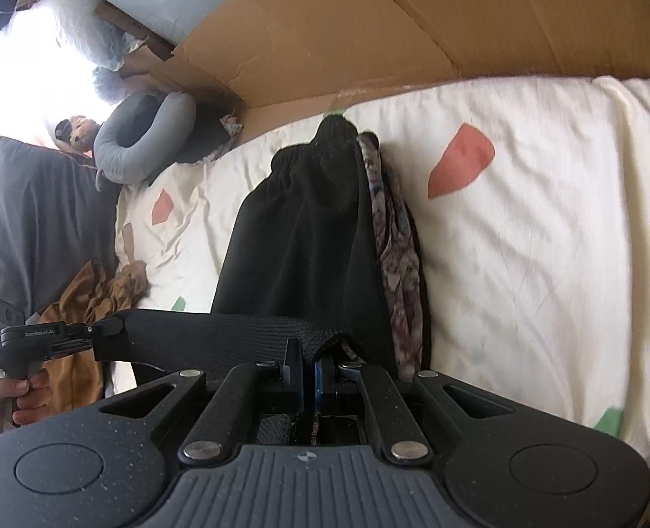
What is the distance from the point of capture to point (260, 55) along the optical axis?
0.490 meters

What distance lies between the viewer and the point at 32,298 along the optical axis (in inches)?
26.53

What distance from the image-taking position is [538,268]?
20.7 centimetres

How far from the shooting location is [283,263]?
330 millimetres

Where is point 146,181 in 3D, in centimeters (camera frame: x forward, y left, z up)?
(71.5, 40.5, 18.9)

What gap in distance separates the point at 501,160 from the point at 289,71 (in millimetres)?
393

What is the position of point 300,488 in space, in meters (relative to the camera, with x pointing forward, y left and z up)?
(0.047, 0.004, -0.035)

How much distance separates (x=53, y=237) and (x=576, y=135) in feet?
3.268

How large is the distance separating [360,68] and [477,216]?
28.0 centimetres

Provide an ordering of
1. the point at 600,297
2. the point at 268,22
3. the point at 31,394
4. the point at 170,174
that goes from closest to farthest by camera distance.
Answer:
the point at 600,297 → the point at 31,394 → the point at 268,22 → the point at 170,174

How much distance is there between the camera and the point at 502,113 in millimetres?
265

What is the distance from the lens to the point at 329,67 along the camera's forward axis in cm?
44.7

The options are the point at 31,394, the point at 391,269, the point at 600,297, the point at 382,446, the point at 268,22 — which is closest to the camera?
the point at 382,446

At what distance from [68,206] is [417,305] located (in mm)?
855

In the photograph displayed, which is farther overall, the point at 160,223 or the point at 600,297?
the point at 160,223

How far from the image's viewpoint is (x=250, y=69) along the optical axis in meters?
0.552

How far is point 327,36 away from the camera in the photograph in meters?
0.376

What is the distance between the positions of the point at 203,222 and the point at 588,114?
1.760ft

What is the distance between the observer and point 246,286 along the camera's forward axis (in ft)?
1.153

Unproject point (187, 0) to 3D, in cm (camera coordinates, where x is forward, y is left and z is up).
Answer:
(43.0, 22.2, 43.9)

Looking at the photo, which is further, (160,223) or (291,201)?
(160,223)

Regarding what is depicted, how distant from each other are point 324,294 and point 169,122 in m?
0.572
